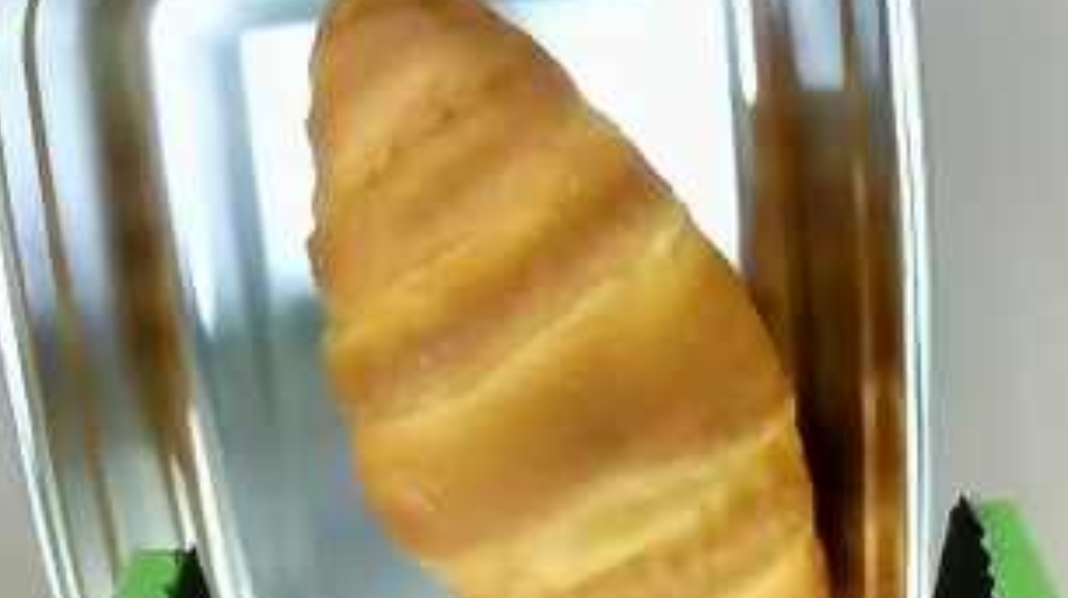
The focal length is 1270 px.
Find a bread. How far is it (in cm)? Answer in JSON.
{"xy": [558, 379], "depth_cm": 17.8}
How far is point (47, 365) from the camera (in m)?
0.174
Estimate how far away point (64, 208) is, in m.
0.182
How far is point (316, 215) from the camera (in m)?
0.193
